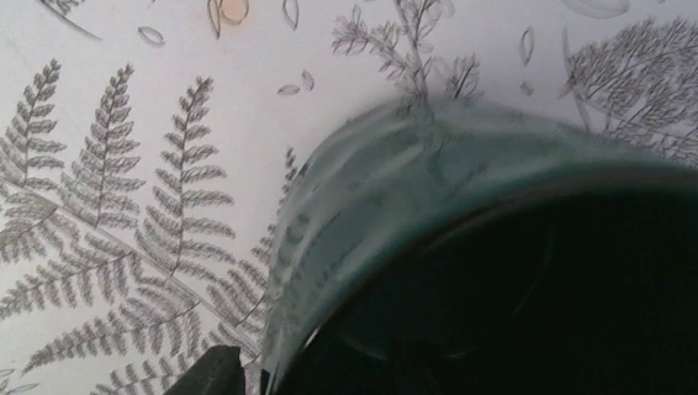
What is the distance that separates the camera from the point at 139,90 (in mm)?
131

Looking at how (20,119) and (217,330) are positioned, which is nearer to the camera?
(20,119)

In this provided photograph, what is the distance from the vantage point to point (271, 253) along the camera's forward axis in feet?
0.491

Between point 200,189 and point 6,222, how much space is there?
0.053m

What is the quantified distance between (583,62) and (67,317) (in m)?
0.161

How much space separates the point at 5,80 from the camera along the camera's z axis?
0.126 metres

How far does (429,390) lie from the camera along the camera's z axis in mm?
74

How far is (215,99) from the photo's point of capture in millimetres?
135

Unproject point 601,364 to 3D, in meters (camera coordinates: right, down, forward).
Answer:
(0.057, 0.038, 0.124)

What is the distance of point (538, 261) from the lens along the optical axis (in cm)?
14.9

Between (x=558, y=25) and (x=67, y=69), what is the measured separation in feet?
0.416

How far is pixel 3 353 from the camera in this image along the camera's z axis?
0.489ft

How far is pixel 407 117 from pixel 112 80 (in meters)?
0.076

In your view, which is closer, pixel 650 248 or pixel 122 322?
pixel 650 248

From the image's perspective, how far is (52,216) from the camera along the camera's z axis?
13.8 centimetres

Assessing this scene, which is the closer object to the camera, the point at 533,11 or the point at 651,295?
the point at 651,295

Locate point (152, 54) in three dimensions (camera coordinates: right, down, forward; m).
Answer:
(-0.049, -0.036, 0.129)
